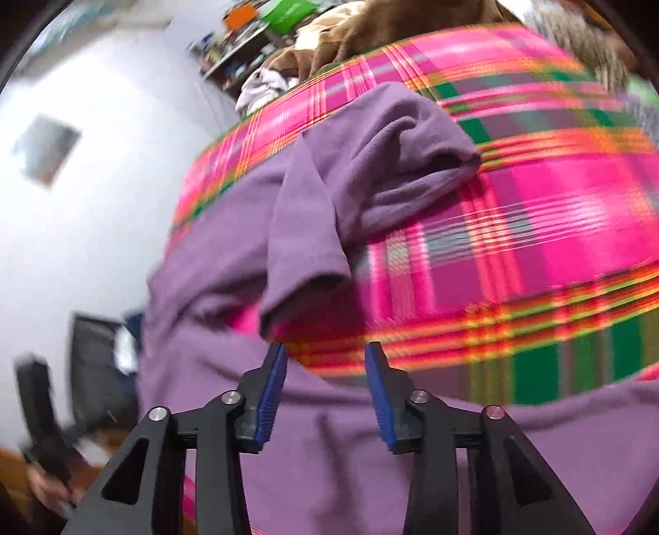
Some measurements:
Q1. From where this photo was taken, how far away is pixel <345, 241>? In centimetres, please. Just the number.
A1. 20.0

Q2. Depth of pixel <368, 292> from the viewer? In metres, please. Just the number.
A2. 0.186

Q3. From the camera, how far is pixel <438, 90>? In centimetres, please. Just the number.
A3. 20.0

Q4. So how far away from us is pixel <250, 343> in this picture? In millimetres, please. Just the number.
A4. 216

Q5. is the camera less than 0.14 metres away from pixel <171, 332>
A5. no

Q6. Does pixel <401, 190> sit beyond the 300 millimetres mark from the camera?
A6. no

